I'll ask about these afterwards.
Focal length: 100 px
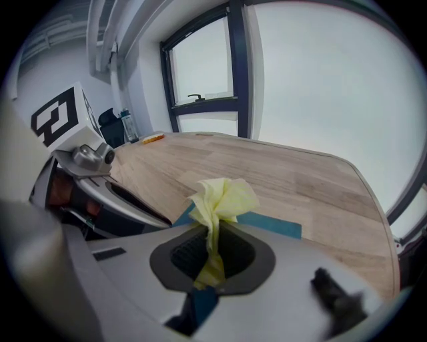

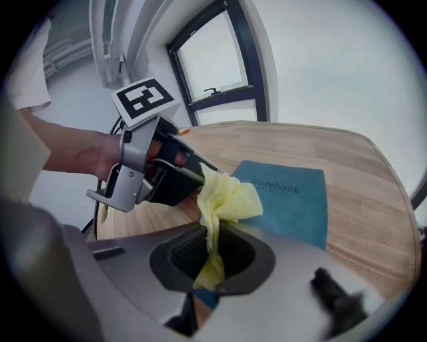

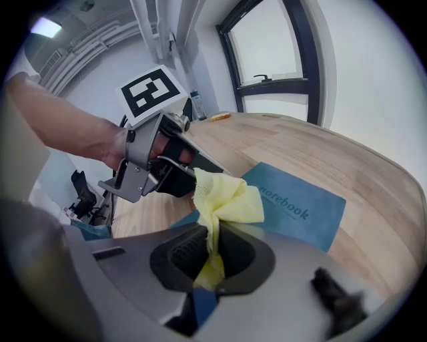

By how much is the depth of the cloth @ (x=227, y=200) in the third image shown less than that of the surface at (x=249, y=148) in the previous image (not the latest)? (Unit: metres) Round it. 0.15
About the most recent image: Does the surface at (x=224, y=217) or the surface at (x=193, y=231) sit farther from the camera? surface at (x=224, y=217)
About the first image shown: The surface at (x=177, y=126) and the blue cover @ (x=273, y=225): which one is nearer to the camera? blue cover @ (x=273, y=225)
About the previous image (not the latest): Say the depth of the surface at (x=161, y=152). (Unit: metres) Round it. 0.11
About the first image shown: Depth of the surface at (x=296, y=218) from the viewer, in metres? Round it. 0.11
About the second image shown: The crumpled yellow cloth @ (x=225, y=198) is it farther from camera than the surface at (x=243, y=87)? no
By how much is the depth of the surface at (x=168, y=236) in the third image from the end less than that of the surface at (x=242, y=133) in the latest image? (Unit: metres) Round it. 0.27
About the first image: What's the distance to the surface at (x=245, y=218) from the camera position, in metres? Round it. 0.11
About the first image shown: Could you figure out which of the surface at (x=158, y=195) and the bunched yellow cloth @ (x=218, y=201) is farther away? surface at (x=158, y=195)
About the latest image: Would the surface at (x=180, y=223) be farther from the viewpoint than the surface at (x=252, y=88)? no
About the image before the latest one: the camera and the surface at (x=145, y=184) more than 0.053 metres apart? yes
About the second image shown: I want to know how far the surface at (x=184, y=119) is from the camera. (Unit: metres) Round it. 1.19
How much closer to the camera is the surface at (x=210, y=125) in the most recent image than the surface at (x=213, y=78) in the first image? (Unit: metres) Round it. 0.12
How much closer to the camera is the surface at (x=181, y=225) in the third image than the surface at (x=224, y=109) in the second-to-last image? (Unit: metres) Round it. 0.78
